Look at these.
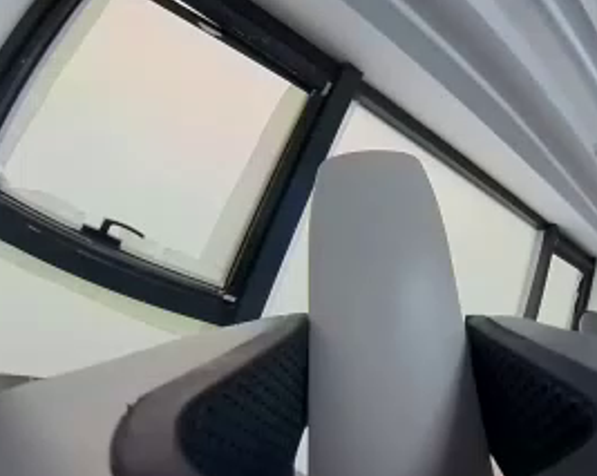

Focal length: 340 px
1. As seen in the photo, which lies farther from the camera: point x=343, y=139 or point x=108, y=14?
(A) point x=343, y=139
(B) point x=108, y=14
(A) point x=343, y=139
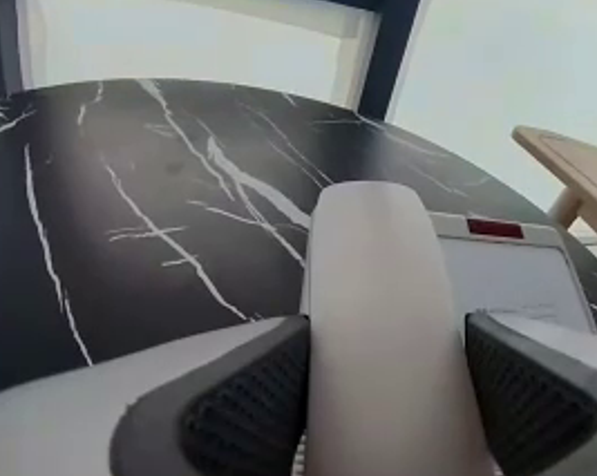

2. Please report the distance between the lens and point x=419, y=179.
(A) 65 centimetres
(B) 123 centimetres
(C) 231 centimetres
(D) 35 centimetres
(D) 35 centimetres
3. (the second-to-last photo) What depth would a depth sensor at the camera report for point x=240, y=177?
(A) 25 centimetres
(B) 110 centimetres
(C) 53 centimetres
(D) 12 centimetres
(B) 110 centimetres
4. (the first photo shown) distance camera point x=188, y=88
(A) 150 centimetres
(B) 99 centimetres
(B) 99 centimetres
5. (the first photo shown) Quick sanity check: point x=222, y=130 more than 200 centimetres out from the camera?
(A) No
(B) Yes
(A) No
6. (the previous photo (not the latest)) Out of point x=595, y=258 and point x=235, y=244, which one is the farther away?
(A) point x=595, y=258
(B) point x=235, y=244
(A) point x=595, y=258
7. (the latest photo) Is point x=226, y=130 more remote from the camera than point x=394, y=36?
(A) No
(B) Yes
(A) No
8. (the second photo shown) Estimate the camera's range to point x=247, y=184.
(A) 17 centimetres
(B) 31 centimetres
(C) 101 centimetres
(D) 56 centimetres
(B) 31 centimetres
